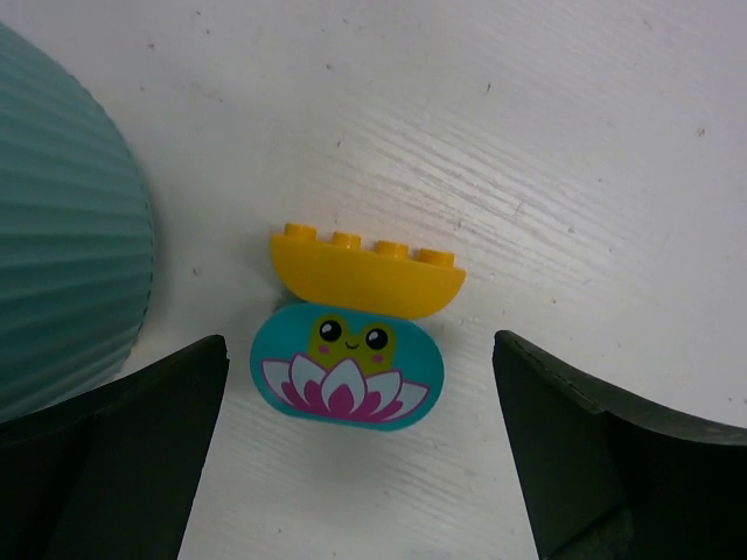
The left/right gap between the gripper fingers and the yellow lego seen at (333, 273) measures 0.8 centimeters to the left.
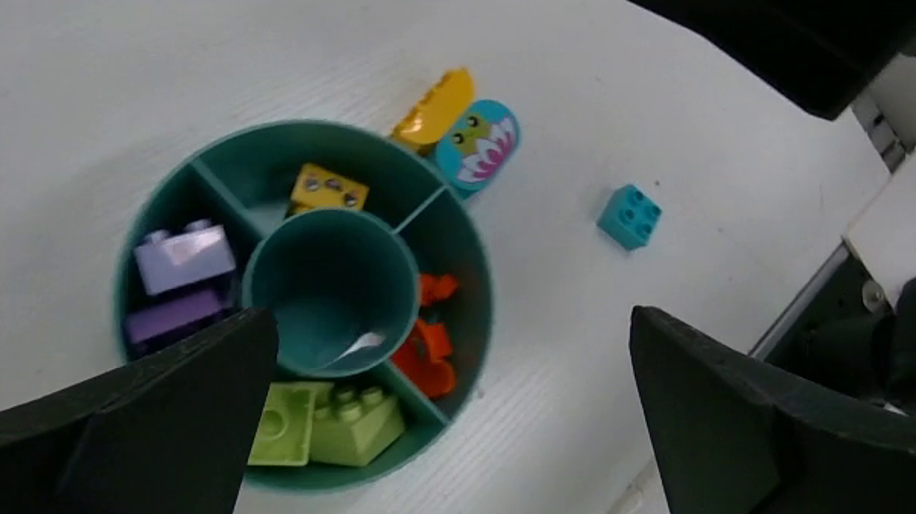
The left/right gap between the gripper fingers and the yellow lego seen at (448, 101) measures 0.7 centimeters to the left.
